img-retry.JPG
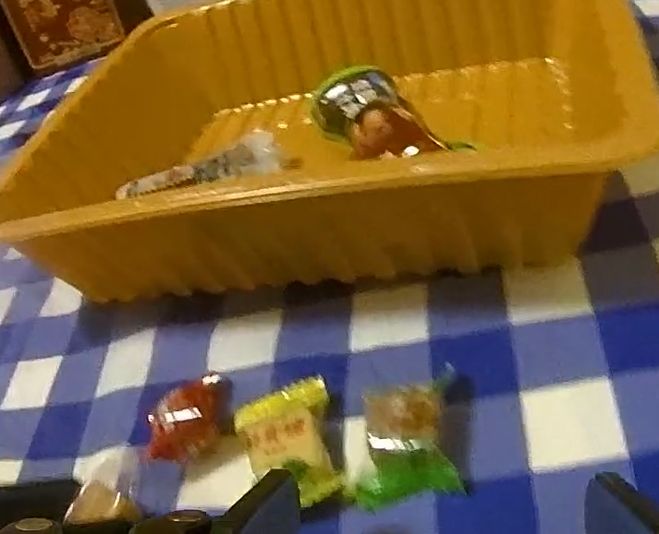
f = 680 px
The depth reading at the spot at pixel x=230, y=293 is 276 millimetres.
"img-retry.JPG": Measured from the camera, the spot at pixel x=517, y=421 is 191 millimetres away.
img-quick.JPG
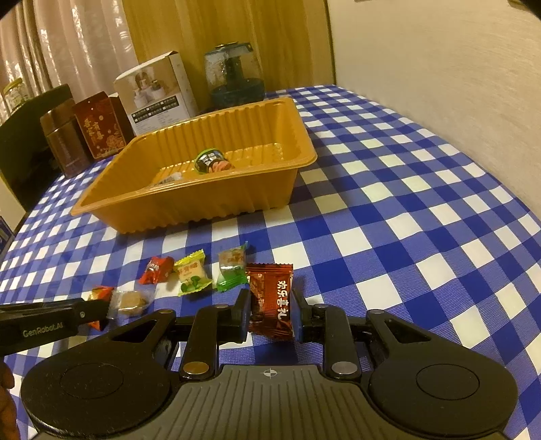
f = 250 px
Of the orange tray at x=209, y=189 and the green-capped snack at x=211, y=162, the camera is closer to the orange tray.
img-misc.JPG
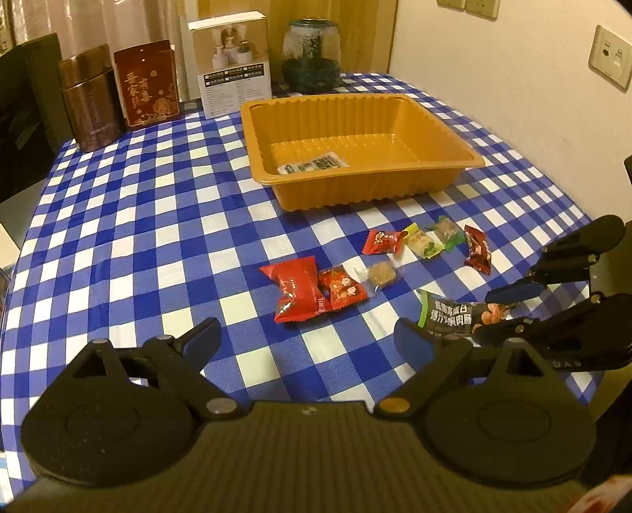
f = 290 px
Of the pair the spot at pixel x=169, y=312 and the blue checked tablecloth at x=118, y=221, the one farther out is the blue checked tablecloth at x=118, y=221.
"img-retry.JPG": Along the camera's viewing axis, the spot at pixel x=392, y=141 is 268 millimetres out.
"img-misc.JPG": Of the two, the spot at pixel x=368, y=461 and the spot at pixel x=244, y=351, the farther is the spot at pixel x=244, y=351.
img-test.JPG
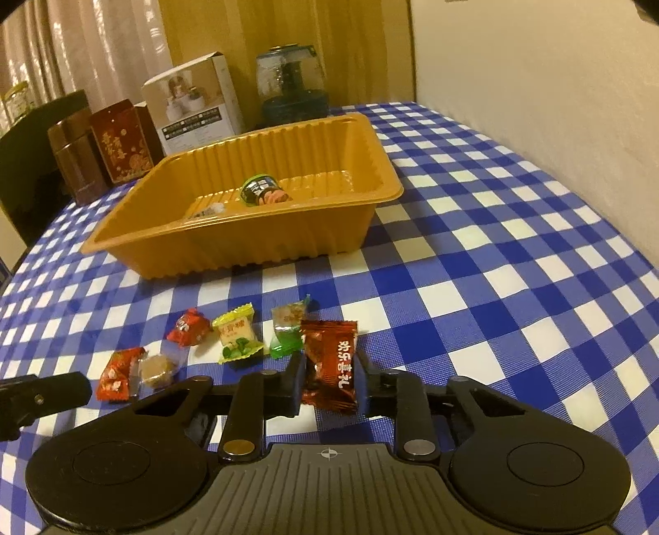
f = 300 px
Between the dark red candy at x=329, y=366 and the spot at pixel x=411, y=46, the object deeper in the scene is the spot at pixel x=411, y=46.
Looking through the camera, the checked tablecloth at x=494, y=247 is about 229 millimetres away.
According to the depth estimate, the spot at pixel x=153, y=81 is 362 millimetres from the camera.
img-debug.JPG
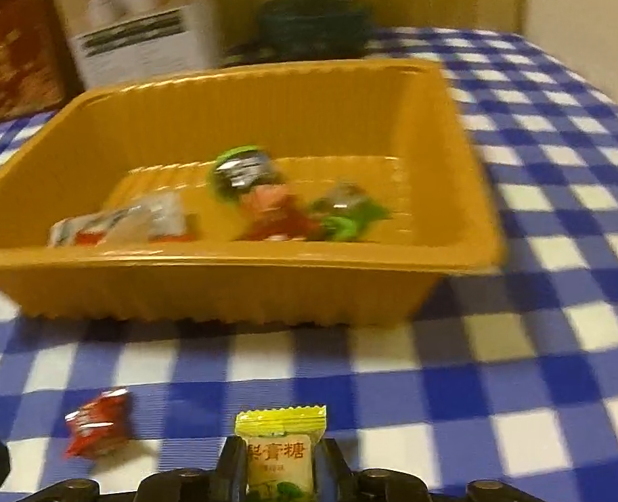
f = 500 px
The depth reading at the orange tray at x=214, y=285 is 208 millimetres.
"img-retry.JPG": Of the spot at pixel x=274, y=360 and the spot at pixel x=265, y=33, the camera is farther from the spot at pixel x=265, y=33.
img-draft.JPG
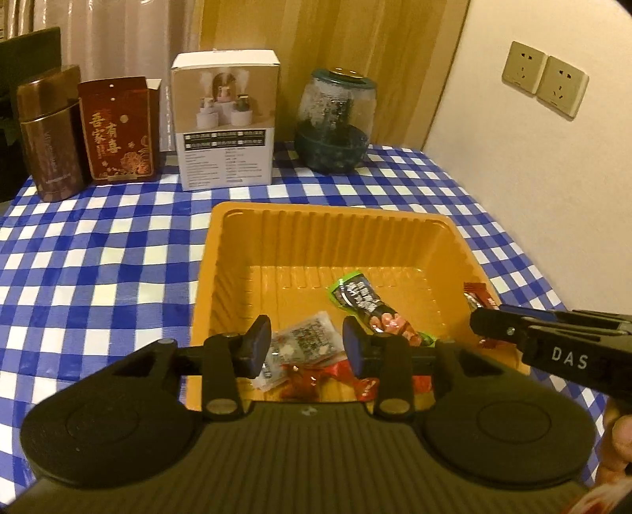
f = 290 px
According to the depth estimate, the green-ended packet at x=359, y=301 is 281 millimetres from the camera.
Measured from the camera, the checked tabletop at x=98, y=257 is 279 millimetres away.
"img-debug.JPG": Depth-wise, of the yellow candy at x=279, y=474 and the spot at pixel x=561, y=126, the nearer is the yellow candy at x=279, y=474.
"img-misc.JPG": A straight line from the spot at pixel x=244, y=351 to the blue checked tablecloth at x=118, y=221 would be 231 millimetres long.
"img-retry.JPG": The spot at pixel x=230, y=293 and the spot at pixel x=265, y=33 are 177 millimetres apart.
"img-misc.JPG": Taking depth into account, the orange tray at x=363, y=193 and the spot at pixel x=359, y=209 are 19 millimetres apart.
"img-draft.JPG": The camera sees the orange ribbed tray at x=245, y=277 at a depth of 297 millimetres.
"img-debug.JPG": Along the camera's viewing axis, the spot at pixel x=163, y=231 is 270 millimetres out.
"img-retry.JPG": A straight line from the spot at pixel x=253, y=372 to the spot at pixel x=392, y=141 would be 104 millimetres long.
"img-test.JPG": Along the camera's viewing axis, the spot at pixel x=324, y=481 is 48 millimetres out.
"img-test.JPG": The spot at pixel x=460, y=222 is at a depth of 259 millimetres.
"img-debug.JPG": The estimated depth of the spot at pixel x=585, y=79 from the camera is 482 millimetres.
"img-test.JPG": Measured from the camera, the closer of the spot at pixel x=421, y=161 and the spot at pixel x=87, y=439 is the spot at pixel x=87, y=439.
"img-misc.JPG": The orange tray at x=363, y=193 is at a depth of 318 millimetres.
